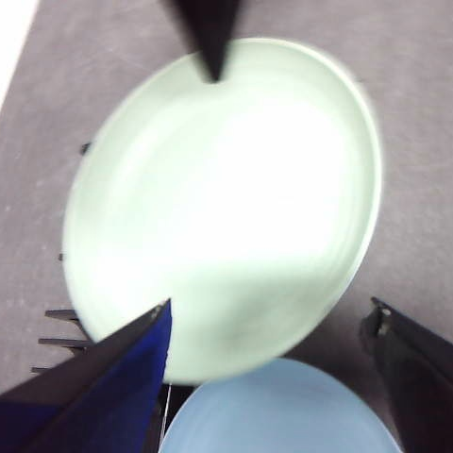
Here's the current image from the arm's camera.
the move, not forward, that aims the claw at the blue plate at 277,411 (millimetres)? No need to be exact.
That's 5 millimeters to the right and 163 millimeters down.
Work out how far the gripper fingertips are from the green plate at 226,202. In millimetres, please. No need to be exact.
I'd put it at 150 millimeters.
Can you tell how far the blue plate at 277,411 is from the camera (millimetres)? No need to be exact.
313 millimeters from the camera.
